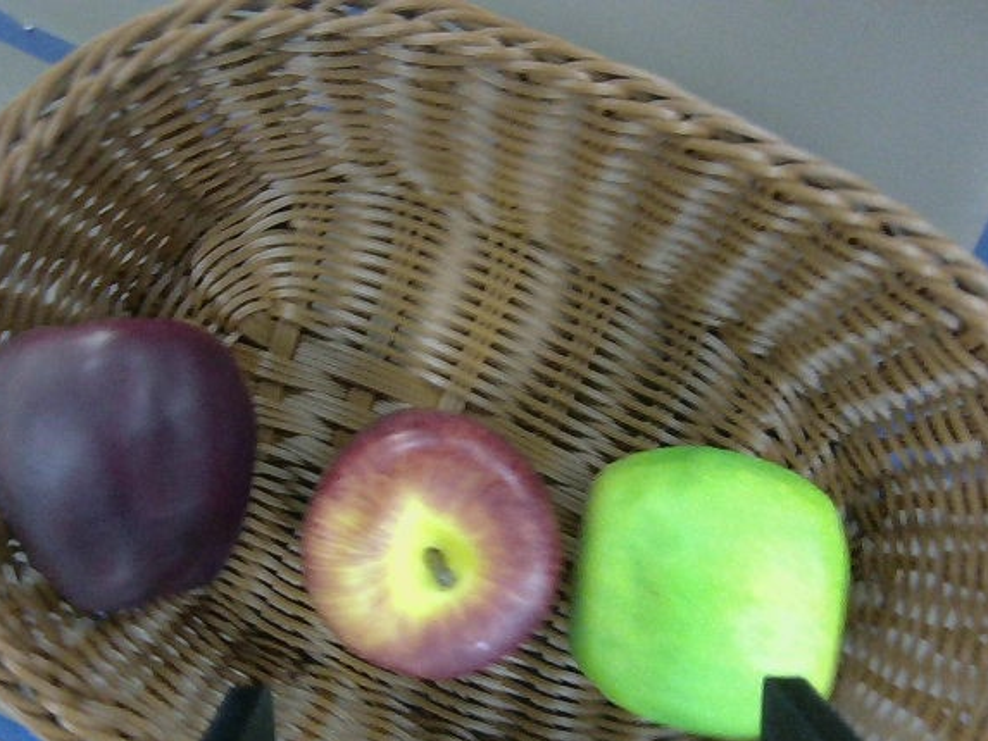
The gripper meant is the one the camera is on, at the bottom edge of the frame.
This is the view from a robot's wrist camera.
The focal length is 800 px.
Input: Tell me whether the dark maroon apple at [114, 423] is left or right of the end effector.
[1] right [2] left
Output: 2
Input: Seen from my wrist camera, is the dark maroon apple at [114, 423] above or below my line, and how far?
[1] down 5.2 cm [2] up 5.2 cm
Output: 2
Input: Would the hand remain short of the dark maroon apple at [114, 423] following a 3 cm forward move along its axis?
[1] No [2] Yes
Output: 2
